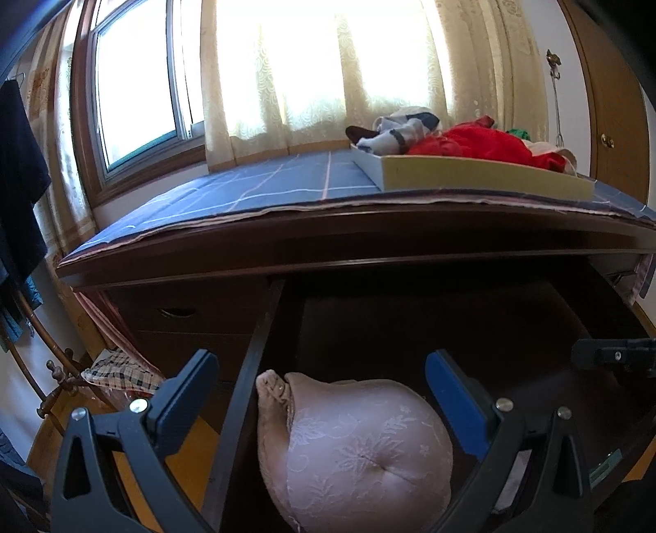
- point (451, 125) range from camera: 57.0 centimeters
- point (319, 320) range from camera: 29.5 centimeters
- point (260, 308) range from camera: 28.4 centimeters
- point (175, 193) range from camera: 44.3 centimeters
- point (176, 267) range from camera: 22.1 centimeters
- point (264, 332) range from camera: 18.2 centimeters
